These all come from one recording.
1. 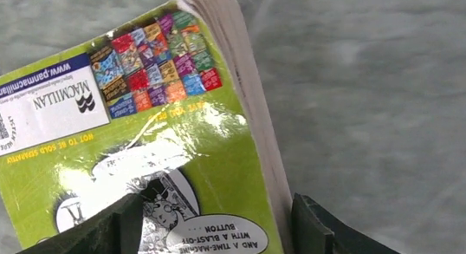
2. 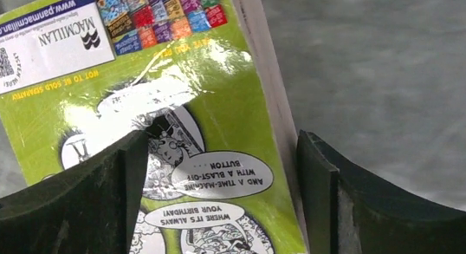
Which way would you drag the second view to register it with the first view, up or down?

Down

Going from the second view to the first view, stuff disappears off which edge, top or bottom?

Bottom

